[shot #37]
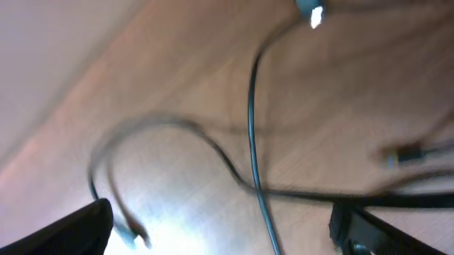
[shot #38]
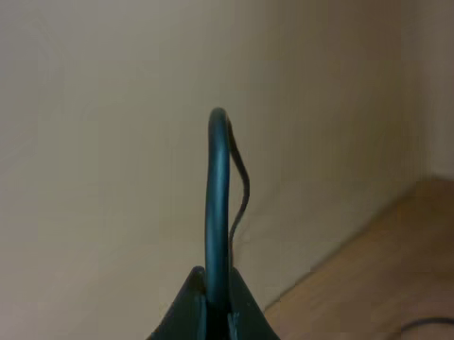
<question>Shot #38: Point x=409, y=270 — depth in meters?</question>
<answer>0.484</answer>
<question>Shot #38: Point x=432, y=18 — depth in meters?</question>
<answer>0.400</answer>
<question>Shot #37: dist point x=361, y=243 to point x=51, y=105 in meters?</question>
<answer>0.369</answer>
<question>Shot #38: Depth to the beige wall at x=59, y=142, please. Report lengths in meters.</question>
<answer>0.271</answer>
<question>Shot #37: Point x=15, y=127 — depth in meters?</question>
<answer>0.295</answer>
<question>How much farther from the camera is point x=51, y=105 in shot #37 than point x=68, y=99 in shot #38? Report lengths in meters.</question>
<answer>0.048</answer>
